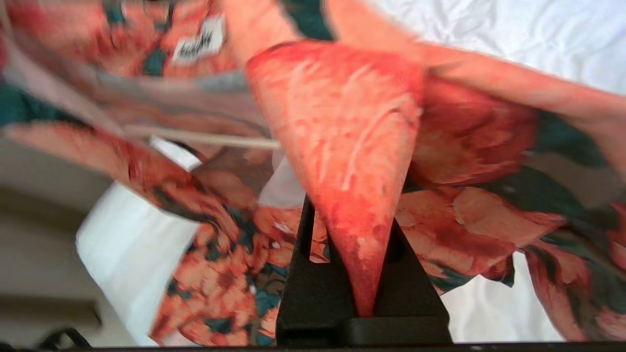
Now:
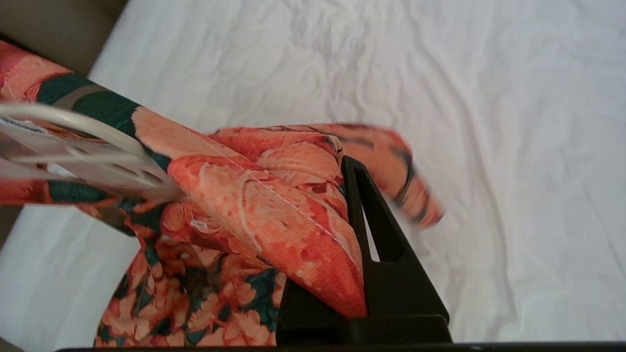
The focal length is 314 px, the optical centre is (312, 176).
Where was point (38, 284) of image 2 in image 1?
[131, 236]
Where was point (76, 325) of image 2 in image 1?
[153, 287]
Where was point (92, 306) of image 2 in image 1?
[172, 274]
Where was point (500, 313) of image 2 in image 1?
out of view
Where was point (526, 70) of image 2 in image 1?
out of view
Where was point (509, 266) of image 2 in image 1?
out of view
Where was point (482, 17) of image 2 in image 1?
out of view
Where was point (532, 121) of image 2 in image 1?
out of view
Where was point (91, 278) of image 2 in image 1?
[177, 247]
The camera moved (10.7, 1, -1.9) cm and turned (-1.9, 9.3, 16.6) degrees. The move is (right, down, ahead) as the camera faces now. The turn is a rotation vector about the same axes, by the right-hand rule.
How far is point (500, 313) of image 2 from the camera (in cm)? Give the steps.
In image 1: out of view, so can't triangulate
Estimated depth ~ 40.5 cm
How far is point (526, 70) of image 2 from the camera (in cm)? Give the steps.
In image 1: out of view, so can't triangulate
Estimated depth ~ 47.6 cm
